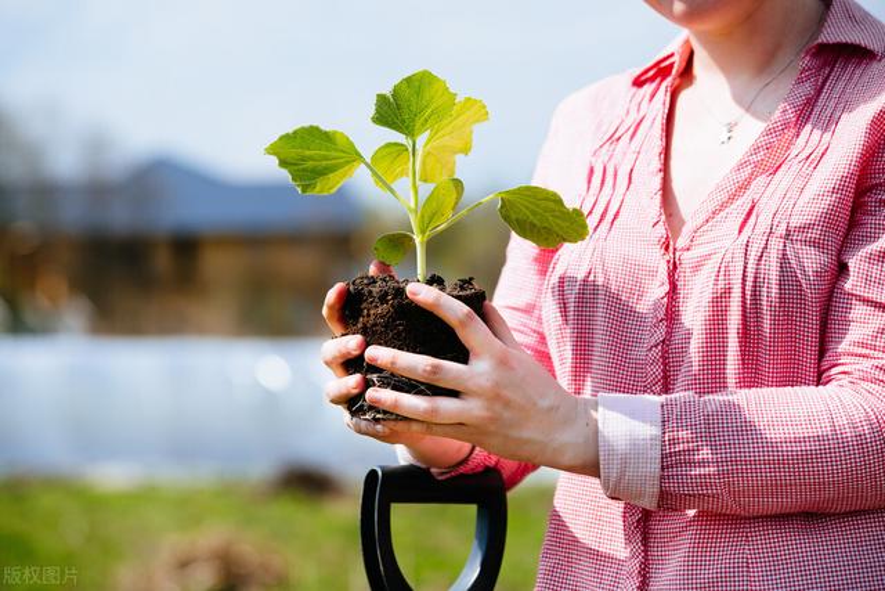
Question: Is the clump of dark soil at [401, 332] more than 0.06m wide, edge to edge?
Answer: yes

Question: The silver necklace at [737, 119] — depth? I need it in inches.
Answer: about 44.0in

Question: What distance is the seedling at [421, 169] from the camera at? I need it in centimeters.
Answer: about 108.9cm

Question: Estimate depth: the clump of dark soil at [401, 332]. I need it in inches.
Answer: about 38.7in

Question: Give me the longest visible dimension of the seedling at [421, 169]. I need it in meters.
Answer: about 0.204m

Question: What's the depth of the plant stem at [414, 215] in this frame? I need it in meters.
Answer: about 1.055m

